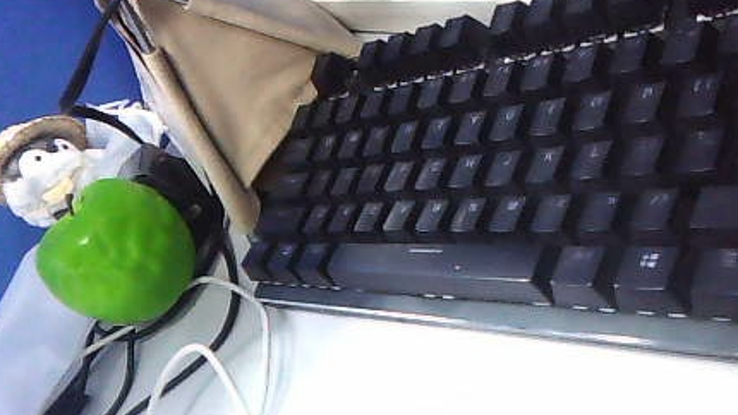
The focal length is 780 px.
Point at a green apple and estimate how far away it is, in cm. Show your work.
Position in the image: (115, 259)
Endpoints: (74, 310), (166, 201)
Size in pixels = sqrt((166 - 74)**2 + (310 - 201)**2) = 143 px
Real size ~ 7.7 cm
Depth = focal length * real size / size in pixels = 780 * 7.7 / 143 = 42.0 cm
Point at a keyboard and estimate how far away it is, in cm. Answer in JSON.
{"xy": [711, 165], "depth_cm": 22.4}
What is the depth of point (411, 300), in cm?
31.2
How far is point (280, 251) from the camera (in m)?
0.36
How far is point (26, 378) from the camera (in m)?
0.48
